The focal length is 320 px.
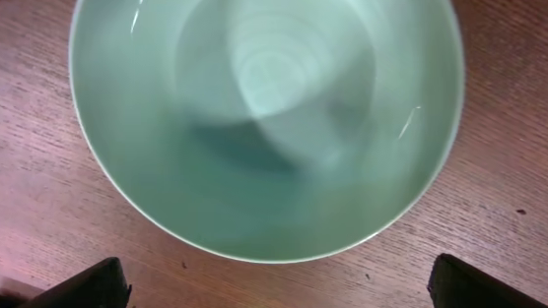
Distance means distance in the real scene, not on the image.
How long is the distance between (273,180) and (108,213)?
0.102 metres

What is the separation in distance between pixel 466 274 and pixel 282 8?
0.110 m

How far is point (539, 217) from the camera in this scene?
15.7 centimetres

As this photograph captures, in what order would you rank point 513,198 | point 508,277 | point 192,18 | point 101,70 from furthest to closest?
point 508,277, point 513,198, point 192,18, point 101,70

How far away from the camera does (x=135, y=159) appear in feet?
0.406

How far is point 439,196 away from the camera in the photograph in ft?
0.518

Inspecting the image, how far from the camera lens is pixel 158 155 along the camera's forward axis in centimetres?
13.5

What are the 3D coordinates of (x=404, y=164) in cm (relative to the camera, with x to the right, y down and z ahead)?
(4.8, 0.4, 11.6)

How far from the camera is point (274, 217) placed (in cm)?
14.2

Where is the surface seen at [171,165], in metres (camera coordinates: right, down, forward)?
(-0.044, 0.005, 0.139)

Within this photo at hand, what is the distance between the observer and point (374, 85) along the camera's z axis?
0.137 meters

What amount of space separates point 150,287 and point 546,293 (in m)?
0.242

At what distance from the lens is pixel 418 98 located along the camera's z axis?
113mm

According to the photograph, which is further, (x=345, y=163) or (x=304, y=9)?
(x=345, y=163)

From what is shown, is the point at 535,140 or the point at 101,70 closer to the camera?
the point at 101,70

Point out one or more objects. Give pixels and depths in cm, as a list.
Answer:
- teal bowl (262, 111): 14.7 cm

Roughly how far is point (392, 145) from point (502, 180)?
2.70 inches

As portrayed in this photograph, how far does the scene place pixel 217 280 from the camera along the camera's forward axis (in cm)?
20.2
